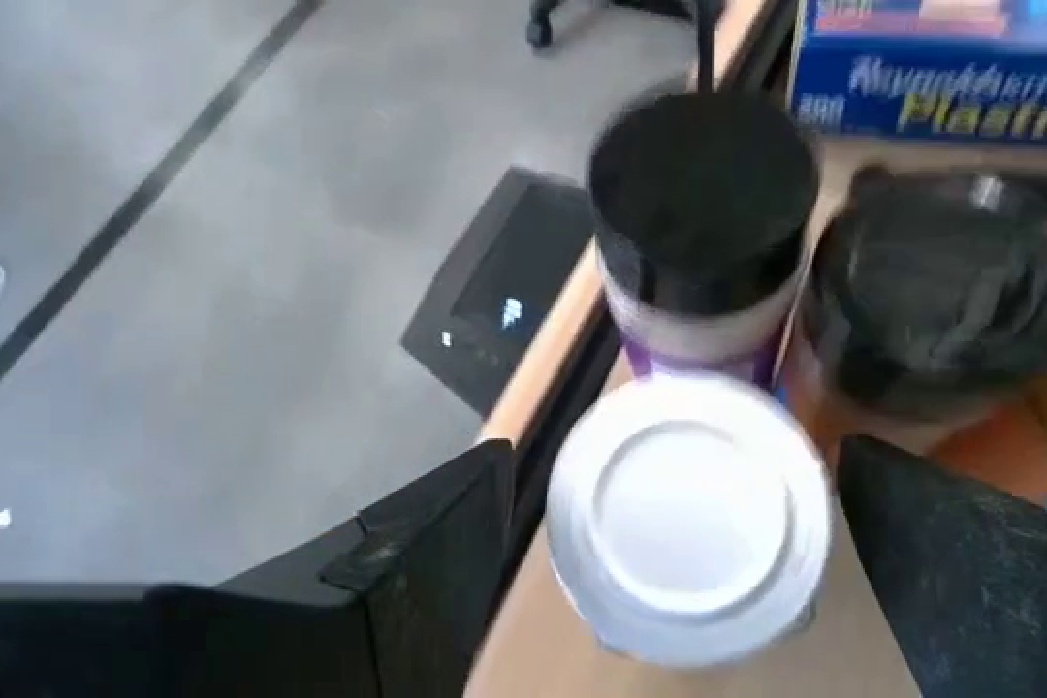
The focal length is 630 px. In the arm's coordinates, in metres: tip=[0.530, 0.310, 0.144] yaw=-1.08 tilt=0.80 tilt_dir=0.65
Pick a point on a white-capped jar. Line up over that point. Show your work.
White-capped jar: pixel (691, 508)
Going straight down, the gripper lands at: (671, 463)
Gap right in the image ≈ 0.005 m
Gap up in the image ≈ -0.013 m
Image right, in the arm's axes = (cos(yaw), sin(yaw)) = (cos(-1.08), sin(-1.08)) = (0.471, -0.882)
Image up, in the arm's axes = (-sin(yaw), cos(yaw)) = (0.882, 0.471)
Move = gap right * image right + gap up * image up = 0.005 * (0.471, -0.882) + (-0.013) * (0.882, 0.471) = (-0.009, -0.011) m
Target = tip + move = (0.530, 0.310) + (-0.009, -0.011) = (0.521, 0.299) m
Distance to move = sqrt((-0.009)^2 + (-0.011)^2) = 0.014 m
Already lined up (within 0.02 m)? 0.014 < 0.02, so yes
